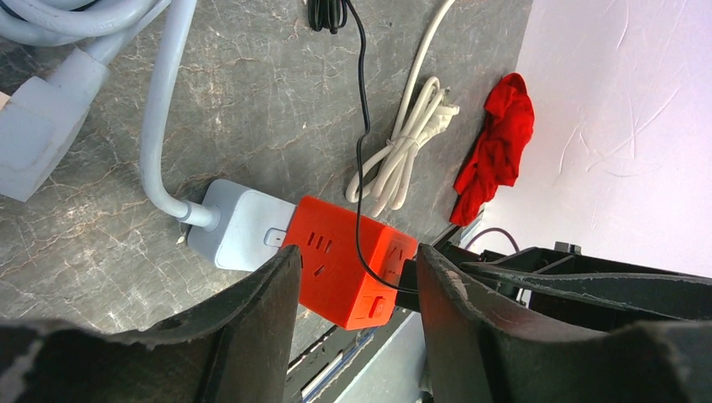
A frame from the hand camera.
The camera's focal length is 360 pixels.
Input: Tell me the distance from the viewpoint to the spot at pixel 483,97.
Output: 0.592 m.
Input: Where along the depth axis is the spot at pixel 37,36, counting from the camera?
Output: 0.111 m.
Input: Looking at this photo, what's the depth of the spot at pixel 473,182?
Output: 0.643 m.
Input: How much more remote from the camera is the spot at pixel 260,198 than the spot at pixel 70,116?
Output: 0.085 m.
